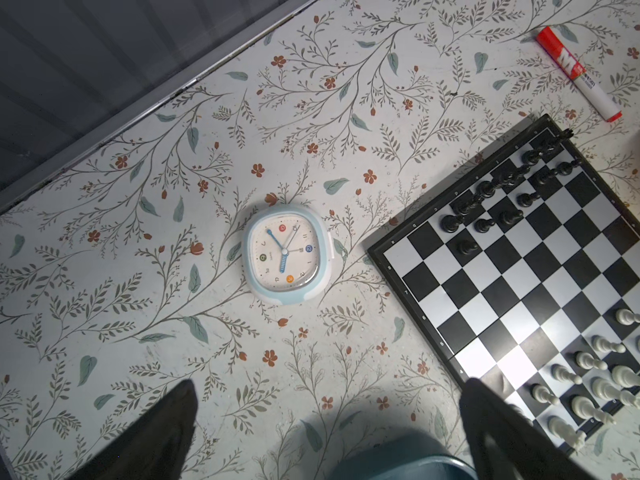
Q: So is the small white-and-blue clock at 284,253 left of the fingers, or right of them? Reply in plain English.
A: Left, judging by the image.
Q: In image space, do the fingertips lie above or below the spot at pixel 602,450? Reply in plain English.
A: In the image, the fingertips are above the spot at pixel 602,450.
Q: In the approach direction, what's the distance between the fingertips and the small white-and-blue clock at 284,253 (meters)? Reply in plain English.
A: I'd say 0.194 m.
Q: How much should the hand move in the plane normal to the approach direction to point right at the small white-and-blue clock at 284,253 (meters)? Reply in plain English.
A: The gripper should go 0.044 m to the left and 0.054 m down.
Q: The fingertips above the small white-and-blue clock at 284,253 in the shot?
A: No.
